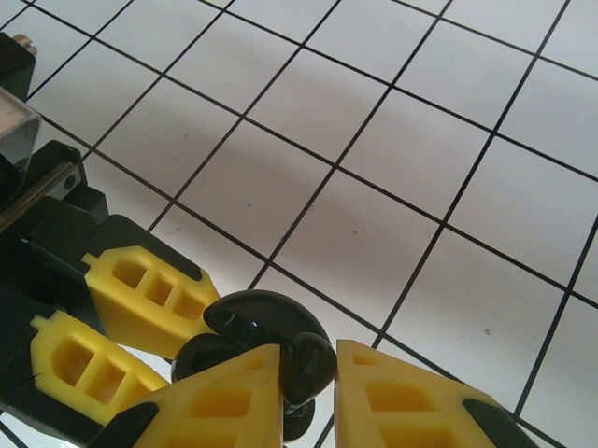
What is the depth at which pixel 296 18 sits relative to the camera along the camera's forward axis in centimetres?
37.9

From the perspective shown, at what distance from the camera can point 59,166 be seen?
13.7 cm

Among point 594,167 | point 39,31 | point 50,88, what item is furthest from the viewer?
point 39,31

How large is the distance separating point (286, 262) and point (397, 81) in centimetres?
20.1

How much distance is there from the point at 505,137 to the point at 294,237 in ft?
0.66

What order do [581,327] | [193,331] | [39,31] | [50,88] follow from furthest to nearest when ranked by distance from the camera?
[39,31]
[50,88]
[581,327]
[193,331]

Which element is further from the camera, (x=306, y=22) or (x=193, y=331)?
(x=306, y=22)

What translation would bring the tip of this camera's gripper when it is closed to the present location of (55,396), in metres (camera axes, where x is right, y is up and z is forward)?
(-0.066, -0.010, 0.004)

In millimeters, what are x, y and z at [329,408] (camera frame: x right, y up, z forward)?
(21, -123, 250)

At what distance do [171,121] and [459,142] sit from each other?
0.26m

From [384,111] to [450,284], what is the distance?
0.16m

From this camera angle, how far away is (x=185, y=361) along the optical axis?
0.12m

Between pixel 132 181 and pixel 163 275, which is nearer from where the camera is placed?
pixel 163 275

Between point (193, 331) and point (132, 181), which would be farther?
point (132, 181)

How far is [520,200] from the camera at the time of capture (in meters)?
0.29

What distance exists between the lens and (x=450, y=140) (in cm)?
31.8

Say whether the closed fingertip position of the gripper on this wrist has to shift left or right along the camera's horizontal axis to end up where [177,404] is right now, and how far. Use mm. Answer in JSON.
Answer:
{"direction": "left", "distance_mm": 23}

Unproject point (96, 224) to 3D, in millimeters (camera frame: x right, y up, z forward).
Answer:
(-68, 1, 124)

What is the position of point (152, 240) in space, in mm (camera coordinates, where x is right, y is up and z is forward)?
(-53, -4, 133)

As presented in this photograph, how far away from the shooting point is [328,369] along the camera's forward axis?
85mm

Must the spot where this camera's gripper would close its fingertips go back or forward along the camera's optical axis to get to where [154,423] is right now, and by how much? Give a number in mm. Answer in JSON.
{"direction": "back", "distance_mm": 35}

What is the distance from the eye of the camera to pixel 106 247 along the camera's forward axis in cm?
12.2

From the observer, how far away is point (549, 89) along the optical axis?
1.085 ft

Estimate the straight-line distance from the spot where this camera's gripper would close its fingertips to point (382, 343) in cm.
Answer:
18.6

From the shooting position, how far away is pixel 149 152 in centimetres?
33.2

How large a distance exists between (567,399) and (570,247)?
0.11 meters

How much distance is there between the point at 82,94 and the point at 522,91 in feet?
1.37
